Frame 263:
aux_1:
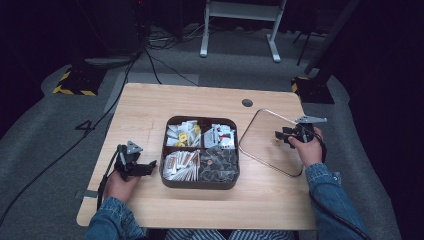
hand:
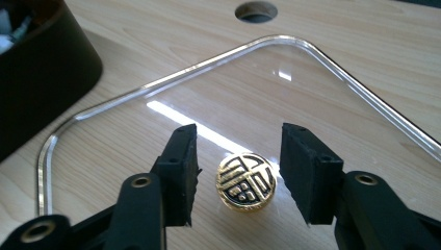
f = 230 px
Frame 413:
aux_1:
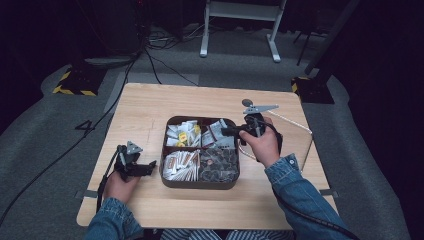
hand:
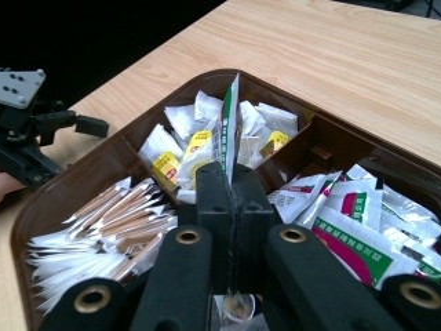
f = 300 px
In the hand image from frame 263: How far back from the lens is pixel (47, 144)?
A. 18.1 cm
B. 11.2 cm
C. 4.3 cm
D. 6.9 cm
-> A.
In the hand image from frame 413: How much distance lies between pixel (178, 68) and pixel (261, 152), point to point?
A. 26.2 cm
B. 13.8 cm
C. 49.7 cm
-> A.
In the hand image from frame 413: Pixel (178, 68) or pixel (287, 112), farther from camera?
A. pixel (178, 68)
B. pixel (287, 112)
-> A.
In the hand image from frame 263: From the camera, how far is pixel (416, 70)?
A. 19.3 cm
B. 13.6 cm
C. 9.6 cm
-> A.
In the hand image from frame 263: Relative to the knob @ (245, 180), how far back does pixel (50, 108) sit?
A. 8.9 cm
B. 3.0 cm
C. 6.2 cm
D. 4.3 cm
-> C.
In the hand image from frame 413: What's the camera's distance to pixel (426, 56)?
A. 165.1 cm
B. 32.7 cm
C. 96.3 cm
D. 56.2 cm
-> B.
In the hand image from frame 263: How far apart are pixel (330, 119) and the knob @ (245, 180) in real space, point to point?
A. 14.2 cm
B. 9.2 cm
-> B.
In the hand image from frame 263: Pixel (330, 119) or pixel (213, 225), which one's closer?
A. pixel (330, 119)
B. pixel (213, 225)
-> B.
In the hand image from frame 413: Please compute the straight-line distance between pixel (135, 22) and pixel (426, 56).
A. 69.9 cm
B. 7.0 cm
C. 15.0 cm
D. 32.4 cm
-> A.
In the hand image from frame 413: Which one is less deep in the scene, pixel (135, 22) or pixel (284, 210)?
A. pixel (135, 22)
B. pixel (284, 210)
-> B.
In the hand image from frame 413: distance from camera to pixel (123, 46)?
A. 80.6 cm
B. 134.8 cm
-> A.
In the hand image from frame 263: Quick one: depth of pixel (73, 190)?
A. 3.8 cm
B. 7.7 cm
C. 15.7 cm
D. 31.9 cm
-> C.
